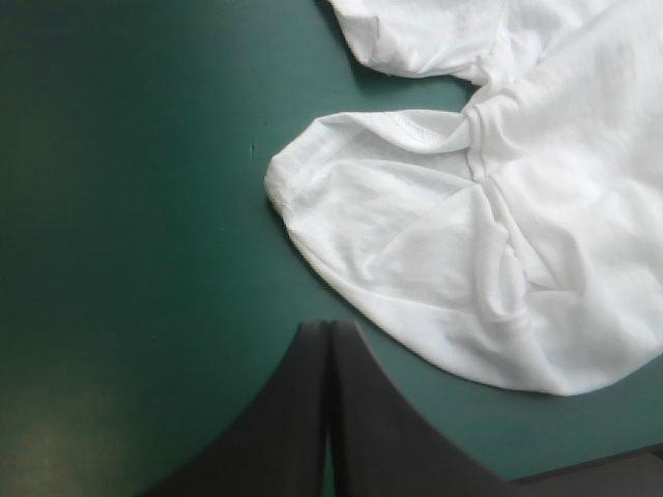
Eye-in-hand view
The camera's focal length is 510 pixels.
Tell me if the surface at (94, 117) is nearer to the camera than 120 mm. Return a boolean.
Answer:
false
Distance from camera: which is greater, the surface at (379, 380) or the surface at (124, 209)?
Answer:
the surface at (124, 209)
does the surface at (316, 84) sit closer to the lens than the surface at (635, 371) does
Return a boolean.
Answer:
false
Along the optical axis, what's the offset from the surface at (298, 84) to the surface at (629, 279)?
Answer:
-40 mm
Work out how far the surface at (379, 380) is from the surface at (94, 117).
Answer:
216 mm
